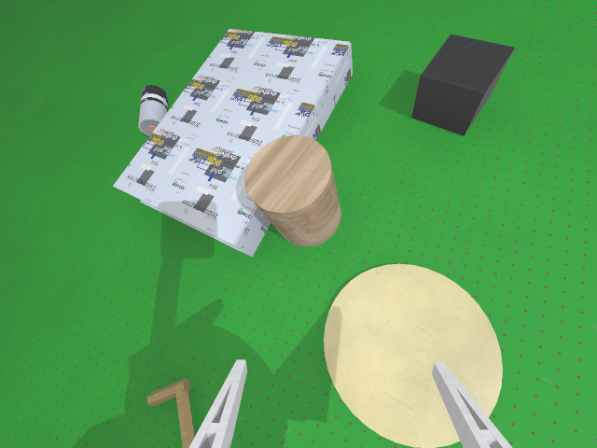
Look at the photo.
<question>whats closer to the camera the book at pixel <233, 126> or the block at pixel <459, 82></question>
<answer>block</answer>
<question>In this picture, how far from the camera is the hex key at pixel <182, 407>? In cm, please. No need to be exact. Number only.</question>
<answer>18</answer>
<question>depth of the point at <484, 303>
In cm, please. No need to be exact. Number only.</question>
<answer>16</answer>
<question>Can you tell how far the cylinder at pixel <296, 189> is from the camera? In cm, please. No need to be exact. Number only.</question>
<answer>15</answer>
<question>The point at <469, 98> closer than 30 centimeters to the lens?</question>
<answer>yes</answer>
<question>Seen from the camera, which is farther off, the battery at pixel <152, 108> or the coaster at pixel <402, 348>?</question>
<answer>battery</answer>
